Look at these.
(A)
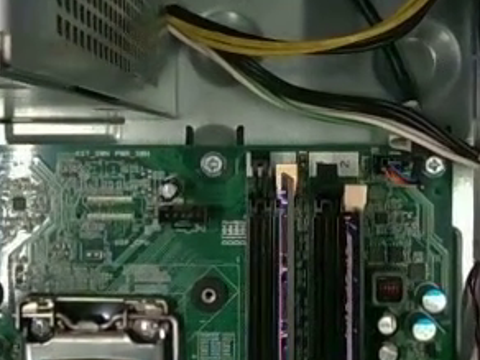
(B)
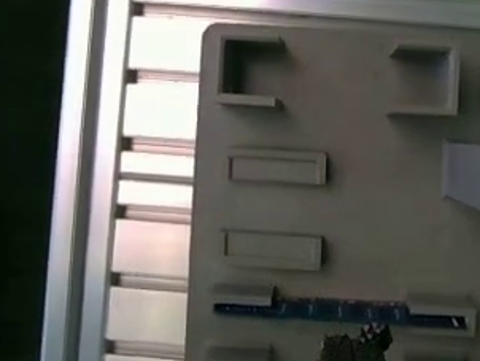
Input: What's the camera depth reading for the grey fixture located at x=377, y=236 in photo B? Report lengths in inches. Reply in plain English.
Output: The distance between the lens and the grey fixture located at x=377, y=236 in photo B is 14.1 inches.
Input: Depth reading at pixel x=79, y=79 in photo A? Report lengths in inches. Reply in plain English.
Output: Seen from the camera, pixel x=79, y=79 in photo A lies at a depth of 4.2 inches.
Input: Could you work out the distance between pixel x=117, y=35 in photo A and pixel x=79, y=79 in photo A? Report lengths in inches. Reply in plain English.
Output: As the crow flies, pixel x=117, y=35 in photo A to pixel x=79, y=79 in photo A is 1.2 inches.
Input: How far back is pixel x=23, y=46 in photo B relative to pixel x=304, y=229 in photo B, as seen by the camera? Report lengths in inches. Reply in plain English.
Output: How much farther pixel x=23, y=46 in photo B is than pixel x=304, y=229 in photo B from the camera: 32.4 inches.
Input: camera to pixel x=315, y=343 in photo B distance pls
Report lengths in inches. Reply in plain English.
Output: Relative to the camera, pixel x=315, y=343 in photo B sits at a depth of 14.4 inches.
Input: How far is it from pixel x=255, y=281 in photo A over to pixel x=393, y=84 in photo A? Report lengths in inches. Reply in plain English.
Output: The distance of pixel x=255, y=281 in photo A from pixel x=393, y=84 in photo A is about 3.2 inches.
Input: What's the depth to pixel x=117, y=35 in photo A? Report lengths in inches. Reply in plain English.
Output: Pixel x=117, y=35 in photo A lies at roughly 5.2 inches from the camera.
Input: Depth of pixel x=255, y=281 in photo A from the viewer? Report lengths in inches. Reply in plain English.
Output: The depth of pixel x=255, y=281 in photo A is 8.3 inches.
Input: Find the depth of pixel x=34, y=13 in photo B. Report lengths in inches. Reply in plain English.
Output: The estimated depth of pixel x=34, y=13 in photo B from the camera is 46.3 inches.
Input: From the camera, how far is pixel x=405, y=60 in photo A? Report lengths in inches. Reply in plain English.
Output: From where the picture was taken, pixel x=405, y=60 in photo A is about 8.7 inches away.
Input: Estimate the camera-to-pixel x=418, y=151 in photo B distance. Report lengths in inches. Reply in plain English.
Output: Seen from the camera, pixel x=418, y=151 in photo B lies at a depth of 13.8 inches.
